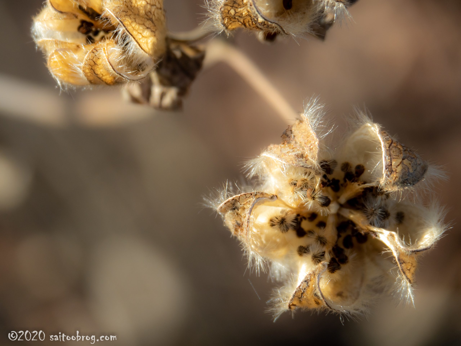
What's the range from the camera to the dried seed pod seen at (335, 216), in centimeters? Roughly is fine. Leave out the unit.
7
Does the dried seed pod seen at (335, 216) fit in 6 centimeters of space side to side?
Yes.
